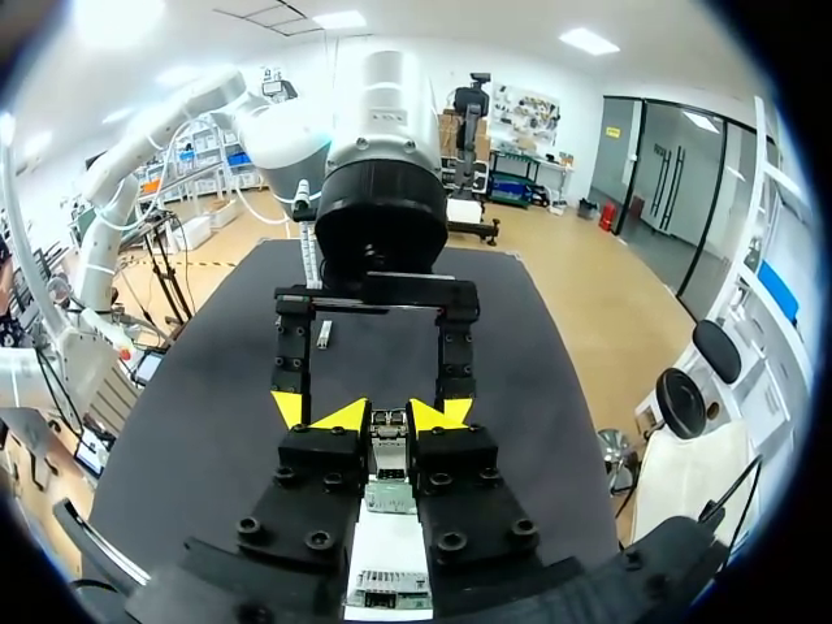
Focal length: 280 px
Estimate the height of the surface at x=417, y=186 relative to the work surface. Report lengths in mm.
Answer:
267 millimetres.
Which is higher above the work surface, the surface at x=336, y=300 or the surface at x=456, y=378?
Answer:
The surface at x=336, y=300.
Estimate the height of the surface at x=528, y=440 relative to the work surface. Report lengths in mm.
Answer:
0 millimetres.
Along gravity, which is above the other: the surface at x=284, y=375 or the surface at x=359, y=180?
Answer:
The surface at x=359, y=180.
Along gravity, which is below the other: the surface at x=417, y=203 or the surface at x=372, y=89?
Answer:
The surface at x=417, y=203.
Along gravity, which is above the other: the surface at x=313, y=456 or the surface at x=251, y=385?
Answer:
The surface at x=313, y=456.
